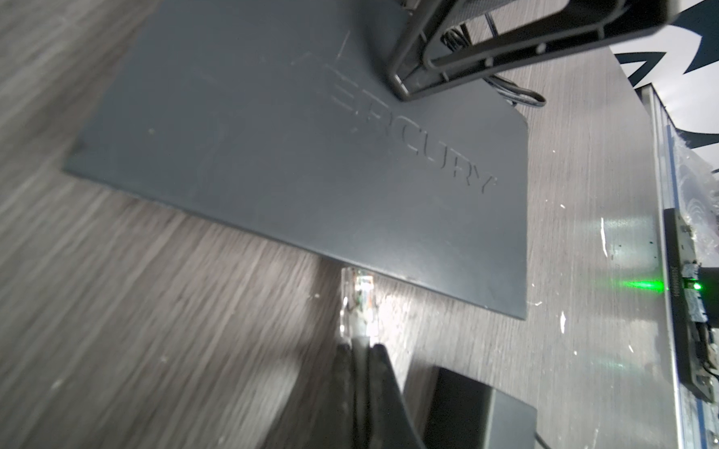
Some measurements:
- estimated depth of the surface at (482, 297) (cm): 11.6
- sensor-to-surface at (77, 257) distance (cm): 6.9
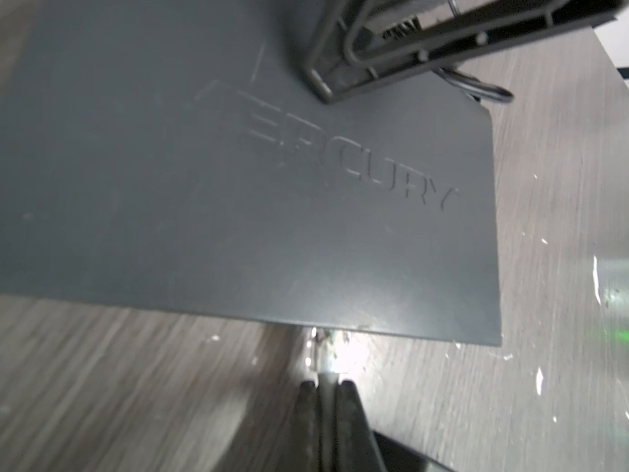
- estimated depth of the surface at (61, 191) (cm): 6.6
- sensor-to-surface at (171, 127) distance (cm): 7.8
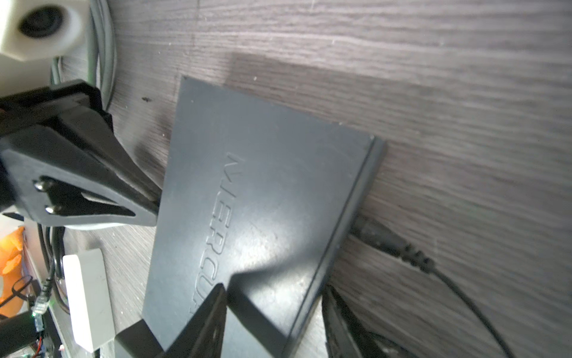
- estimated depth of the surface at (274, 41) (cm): 10.3
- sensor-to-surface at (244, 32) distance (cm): 11.3
